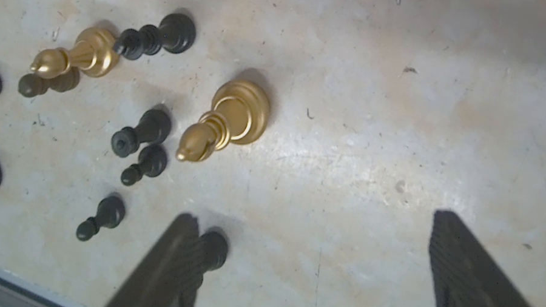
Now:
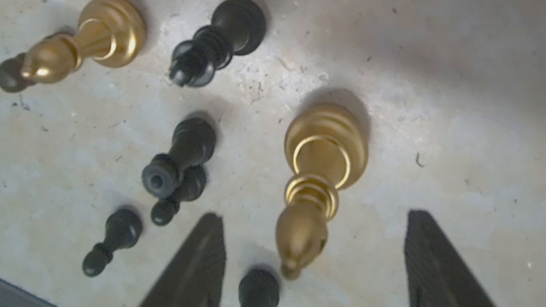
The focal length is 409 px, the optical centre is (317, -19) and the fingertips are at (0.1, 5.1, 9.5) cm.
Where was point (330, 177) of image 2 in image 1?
[231, 118]
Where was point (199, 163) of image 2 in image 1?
[158, 142]
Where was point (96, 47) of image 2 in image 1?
[82, 58]
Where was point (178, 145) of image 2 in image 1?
[140, 125]
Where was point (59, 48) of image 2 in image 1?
[55, 53]
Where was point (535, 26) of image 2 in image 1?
out of view
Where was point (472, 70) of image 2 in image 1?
[330, 37]
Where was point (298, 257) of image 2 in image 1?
[189, 150]
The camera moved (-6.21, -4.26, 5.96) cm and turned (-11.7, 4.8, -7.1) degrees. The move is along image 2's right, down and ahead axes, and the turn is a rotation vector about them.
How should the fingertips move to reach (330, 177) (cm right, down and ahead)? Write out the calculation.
Same point in image 1: (231, 118)
Lens distortion: small
Without the rotation = (231, 118) rotated by (11.7, -4.8, 7.1) degrees = (188, 19)
Disparity in y = 19 - 177 = -158 px
Pixels from centre = 19 - (-19) = 38 px
Depth = (focal length × move down - pixels from centre × move ahead) / disparity = (409 × (-4.26) - 38 × 5.96) / (-158) = (-1742.34 - 226.48) / (-158) = -1968.82 / (-158) = 12.5 cm
Right of the camera ≈ 0.4 cm
Down from the camera ≈ 5.6 cm
From the fingertips = (right, down, depth) - fingertips = (0.4, 5.6, 12.5) - (0.1, 5.1, 9.5) = (0.3, 0.5, 3.0) cm
Between the fingers? no
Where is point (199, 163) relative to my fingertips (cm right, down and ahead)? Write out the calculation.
Same point in image 1: (158, 142)
Lens distortion: small
Without the rotation = (158, 142) rotated by (11.7, -4.8, 7.1) degrees = (113, 34)
Disparity in y = 34 - 163 = -129 px
Pixels from centre = 34 - (-19) = 53 px
Depth = (focal length × move down - pixels from centre × move ahead) / disparity = (409 × (-4.26) - 53 × 5.96) / (-129) = (-1742.34 - 315.88) / (-129) = -2058.22 / (-129) = 16.0 cm
Right of the camera ≈ -4.6 cm
Down from the camera ≈ 6.6 cm
From the fingertips = (right, down, depth) - fingertips = (-4.6, 6.6, 16.0) - (0.1, 5.1, 9.5) = (-4.7, 1.5, 6.5) cm
Between the fingers? no
